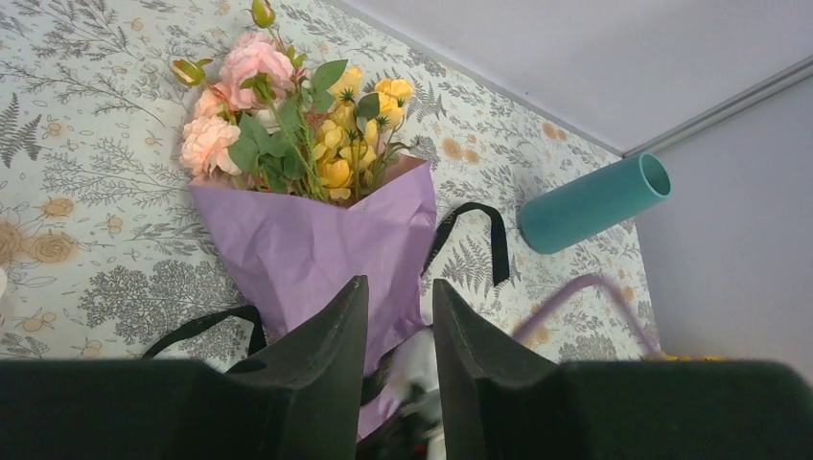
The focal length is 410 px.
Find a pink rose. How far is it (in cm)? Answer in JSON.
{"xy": [210, 134], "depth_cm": 40.7}
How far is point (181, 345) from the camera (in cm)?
38.4
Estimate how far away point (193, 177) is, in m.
0.441
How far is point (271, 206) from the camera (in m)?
0.398
